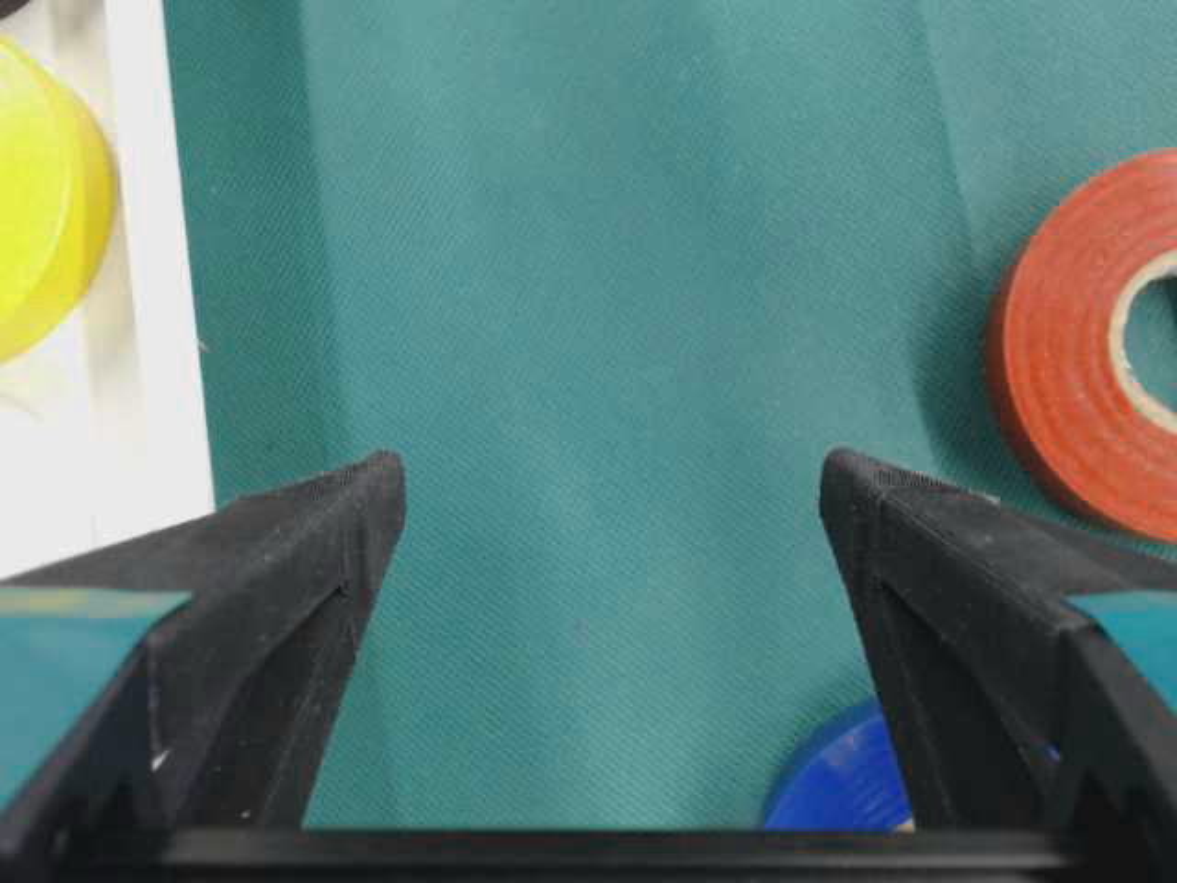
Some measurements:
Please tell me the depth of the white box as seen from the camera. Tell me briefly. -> Close to 25.1 centimeters.
